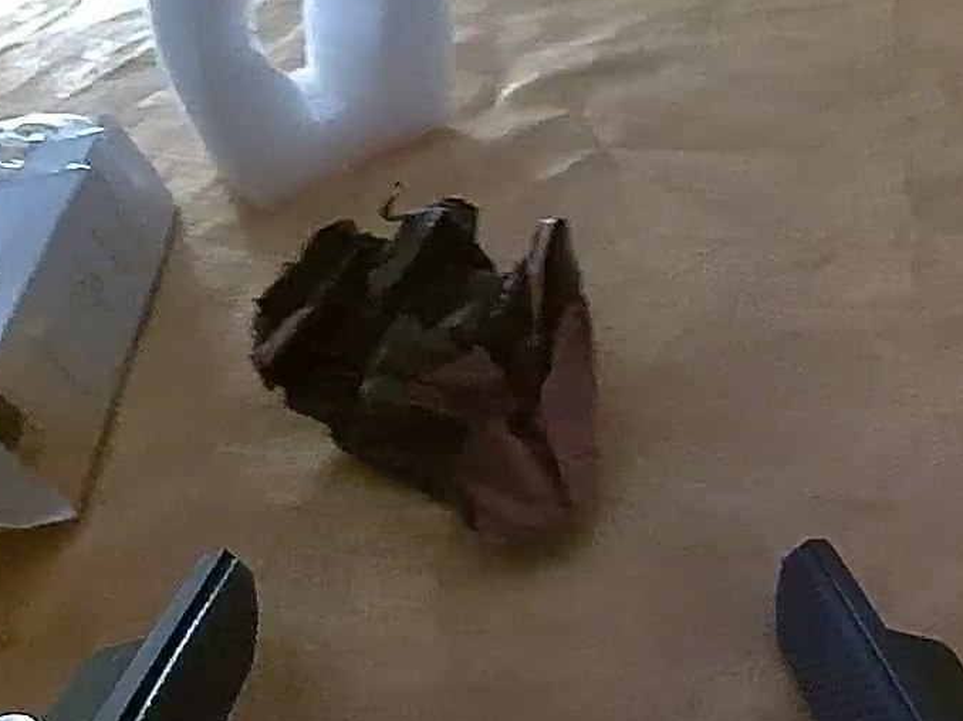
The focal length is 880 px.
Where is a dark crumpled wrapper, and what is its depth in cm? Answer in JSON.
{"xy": [436, 349], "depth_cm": 12.2}
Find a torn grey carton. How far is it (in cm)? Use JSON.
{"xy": [27, 329], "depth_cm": 14.4}
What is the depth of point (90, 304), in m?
0.17
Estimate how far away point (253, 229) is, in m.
0.20
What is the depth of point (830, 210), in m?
0.18
